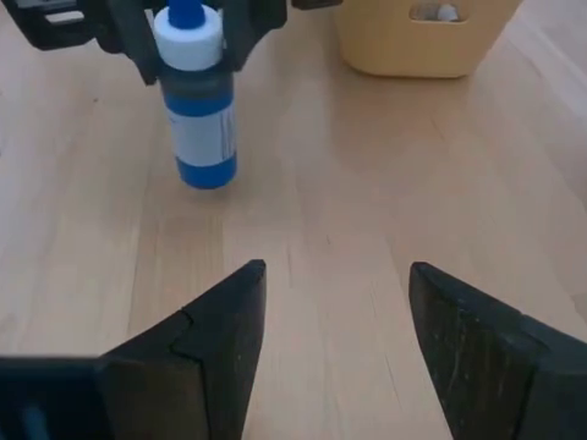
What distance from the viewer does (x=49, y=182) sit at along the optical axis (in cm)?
24.2

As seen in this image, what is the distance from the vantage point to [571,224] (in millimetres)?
244

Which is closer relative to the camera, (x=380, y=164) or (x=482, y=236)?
(x=482, y=236)

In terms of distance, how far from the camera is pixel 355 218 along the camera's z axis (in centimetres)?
23.8

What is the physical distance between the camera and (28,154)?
256 millimetres

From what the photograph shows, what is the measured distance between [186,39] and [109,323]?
0.13 metres

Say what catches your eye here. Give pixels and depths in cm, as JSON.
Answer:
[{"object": "food coloring bottle", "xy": [199, 109], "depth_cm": 19.0}]

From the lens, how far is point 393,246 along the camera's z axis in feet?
0.74

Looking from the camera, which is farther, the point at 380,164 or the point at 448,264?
the point at 380,164

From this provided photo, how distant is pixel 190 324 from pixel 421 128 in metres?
0.27

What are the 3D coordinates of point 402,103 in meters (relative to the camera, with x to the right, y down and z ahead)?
(0.086, -0.092, 0.312)

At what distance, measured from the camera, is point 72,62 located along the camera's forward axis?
32.1 cm

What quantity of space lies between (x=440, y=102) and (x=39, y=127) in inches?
11.64

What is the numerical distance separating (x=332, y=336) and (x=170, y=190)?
130mm

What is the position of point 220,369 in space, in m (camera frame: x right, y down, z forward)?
(-0.013, 0.026, 0.070)

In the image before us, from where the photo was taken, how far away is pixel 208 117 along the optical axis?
19.5 centimetres

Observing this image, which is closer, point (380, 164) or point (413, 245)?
point (413, 245)

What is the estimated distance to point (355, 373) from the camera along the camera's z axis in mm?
182
